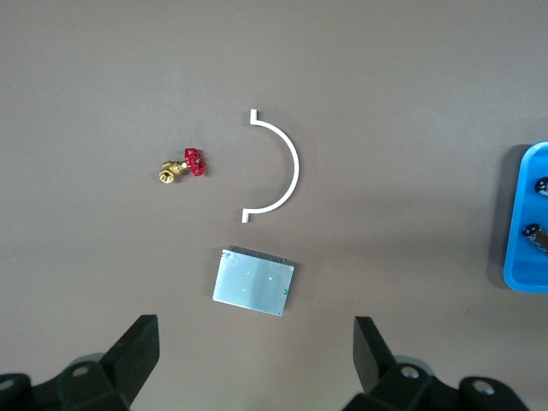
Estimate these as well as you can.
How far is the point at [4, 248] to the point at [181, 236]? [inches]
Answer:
13.9
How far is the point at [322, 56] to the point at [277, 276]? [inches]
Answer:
15.3
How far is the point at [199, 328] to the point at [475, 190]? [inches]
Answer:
22.8
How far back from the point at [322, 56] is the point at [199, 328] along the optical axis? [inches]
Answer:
3.5
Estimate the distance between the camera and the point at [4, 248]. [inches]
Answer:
25.2
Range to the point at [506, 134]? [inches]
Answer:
22.6
